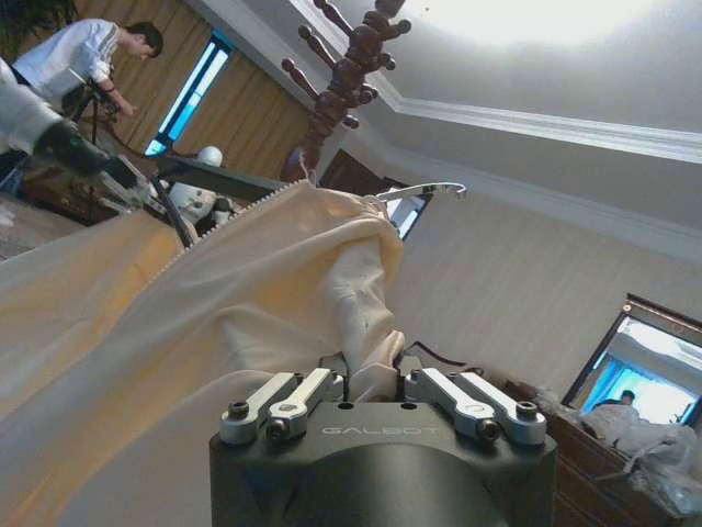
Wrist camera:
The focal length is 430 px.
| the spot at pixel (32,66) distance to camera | 2.43 meters. |
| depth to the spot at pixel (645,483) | 2.35 meters. |
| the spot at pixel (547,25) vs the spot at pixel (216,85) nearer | The spot at pixel (547,25). |
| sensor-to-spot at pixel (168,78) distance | 4.68 meters. |
